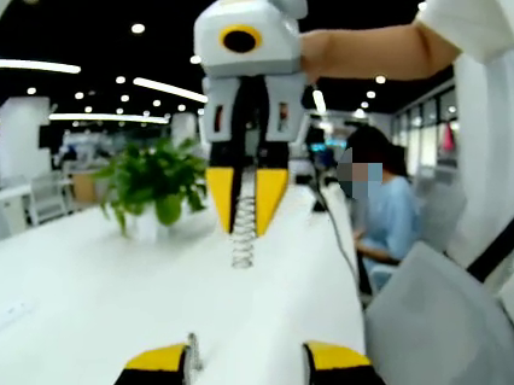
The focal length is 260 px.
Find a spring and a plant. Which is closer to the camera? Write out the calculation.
Spring: at (245, 228), depth ≈ 18.6 cm
Plant: at (162, 174), depth ≈ 63.2 cm
Depths: 18.6 < 63.2
Answer: spring
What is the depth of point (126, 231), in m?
0.72
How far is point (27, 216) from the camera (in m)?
2.13
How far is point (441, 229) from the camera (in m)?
0.92
